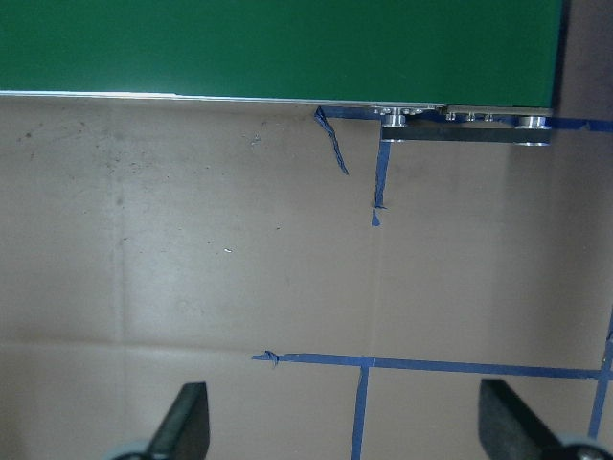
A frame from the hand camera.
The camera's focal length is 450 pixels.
Q: Is point x=95, y=92 less than 20 centimetres out from the lens? Write 1 for yes and 0 for no.
A: 0
Q: How far is point x=300, y=179 from where the picture was taken? Give it in cm.
A: approximately 41.5 centimetres
Q: Give the 3D distance separating point x=584, y=214 and point x=211, y=172. Give it in cm.
A: approximately 35.0 centimetres
